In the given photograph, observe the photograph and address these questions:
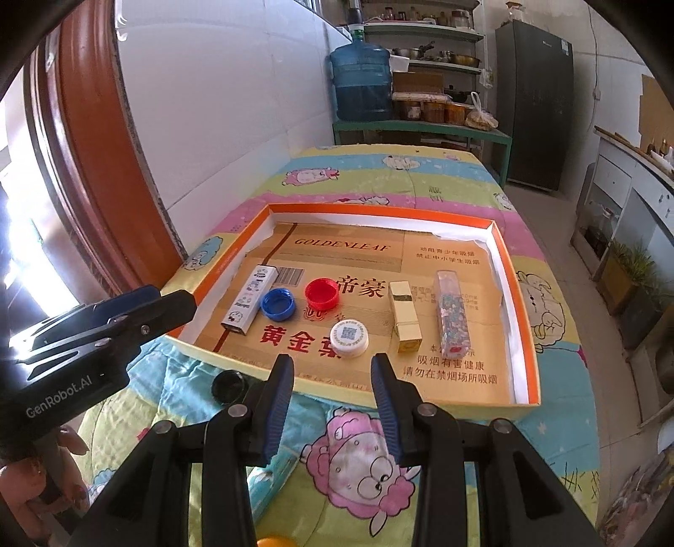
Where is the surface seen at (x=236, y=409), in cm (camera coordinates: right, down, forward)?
(-3.3, 3.9, 7.7)

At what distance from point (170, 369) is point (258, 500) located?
146 millimetres

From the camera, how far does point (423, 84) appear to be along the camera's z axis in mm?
828

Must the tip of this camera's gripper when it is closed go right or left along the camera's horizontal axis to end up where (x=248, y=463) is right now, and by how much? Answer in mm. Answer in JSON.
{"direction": "left", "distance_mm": 27}

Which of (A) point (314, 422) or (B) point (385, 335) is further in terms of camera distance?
(B) point (385, 335)

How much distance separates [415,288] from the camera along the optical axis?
233 millimetres

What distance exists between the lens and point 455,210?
13.44 inches

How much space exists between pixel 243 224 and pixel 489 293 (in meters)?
0.342

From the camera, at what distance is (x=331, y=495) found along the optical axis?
0.416 ft

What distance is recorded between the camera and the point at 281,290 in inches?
9.25

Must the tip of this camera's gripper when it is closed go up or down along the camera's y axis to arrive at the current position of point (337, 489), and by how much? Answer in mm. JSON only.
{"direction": "down", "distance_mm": 87}

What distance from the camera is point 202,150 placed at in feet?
1.061

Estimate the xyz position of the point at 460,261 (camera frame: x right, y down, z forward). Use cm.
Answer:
(13.7, -3.6, 25.7)

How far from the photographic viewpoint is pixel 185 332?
21.1cm

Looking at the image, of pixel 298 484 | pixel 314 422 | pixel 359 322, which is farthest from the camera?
pixel 359 322

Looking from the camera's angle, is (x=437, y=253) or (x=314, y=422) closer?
(x=314, y=422)

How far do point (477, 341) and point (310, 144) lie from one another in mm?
795

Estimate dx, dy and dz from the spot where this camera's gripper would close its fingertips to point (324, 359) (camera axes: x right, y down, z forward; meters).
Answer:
(-0.009, 0.014, 0.068)

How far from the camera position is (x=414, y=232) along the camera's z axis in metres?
0.302

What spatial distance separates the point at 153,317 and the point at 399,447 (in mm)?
120

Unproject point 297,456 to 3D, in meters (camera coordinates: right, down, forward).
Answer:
(-0.025, 0.108, 0.146)

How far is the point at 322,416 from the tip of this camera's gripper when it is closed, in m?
0.063

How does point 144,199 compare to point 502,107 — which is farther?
point 502,107

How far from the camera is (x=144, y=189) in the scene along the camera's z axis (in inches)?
9.57

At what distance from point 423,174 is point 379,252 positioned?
11.22 inches

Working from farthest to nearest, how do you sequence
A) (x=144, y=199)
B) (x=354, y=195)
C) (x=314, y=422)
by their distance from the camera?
(x=354, y=195)
(x=144, y=199)
(x=314, y=422)
